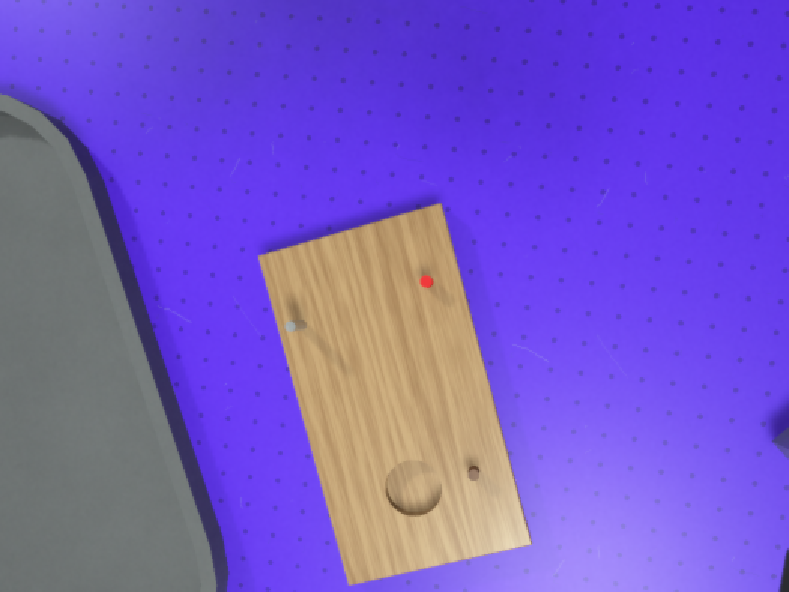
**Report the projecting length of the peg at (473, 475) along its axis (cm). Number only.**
0.8

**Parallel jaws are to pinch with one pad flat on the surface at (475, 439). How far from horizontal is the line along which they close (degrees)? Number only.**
90

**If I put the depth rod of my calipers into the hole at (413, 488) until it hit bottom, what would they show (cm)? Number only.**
0.6

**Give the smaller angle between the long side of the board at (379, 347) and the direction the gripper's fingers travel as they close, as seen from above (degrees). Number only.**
73

